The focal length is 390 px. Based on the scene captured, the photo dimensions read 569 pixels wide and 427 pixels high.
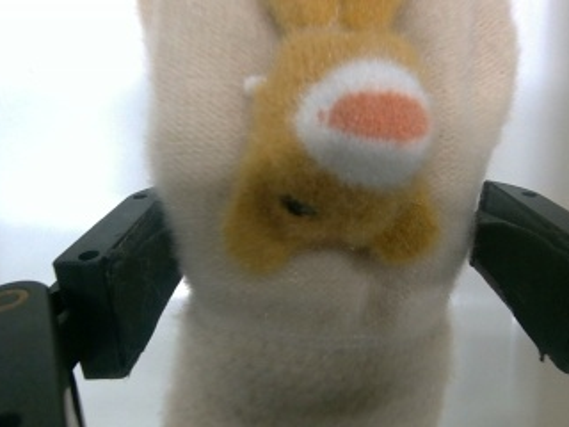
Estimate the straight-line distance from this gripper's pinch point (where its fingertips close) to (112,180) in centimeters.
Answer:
6.5

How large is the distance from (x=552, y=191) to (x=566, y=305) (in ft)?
0.247

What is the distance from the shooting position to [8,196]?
0.398ft

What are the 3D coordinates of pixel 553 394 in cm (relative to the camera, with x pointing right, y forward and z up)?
(10.3, 14.1, -6.9)

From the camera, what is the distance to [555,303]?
74 mm

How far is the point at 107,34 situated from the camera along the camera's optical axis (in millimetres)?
116

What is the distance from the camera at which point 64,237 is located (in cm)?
12.4

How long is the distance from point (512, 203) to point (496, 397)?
9.3 cm

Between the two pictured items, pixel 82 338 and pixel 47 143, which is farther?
pixel 47 143

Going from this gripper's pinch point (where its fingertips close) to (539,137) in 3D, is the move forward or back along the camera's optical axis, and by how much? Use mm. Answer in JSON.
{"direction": "forward", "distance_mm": 20}

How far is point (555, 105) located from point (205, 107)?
0.121 meters

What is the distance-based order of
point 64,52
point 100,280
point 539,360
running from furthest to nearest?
point 539,360 > point 64,52 > point 100,280

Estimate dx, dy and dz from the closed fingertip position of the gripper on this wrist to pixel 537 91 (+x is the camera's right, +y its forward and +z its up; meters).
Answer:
(0.075, 0.018, 0.036)

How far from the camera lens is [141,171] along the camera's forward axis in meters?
0.122

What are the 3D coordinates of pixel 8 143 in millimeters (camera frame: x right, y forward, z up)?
(-83, 119, 21)

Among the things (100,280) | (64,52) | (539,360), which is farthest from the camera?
(539,360)

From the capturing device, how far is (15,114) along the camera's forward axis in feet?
0.388

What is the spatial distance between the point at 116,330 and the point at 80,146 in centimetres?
7.1

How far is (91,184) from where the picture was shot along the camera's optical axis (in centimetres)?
12.2

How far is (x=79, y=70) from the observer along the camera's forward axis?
0.385ft

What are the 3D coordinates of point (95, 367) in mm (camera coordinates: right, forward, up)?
(-36, 75, -29)

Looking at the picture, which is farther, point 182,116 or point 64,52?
point 64,52

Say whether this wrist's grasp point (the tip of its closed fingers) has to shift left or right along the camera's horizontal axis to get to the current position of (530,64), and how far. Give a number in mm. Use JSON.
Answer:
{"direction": "right", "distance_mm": 72}

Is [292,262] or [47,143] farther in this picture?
[47,143]

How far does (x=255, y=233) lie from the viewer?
0.072m
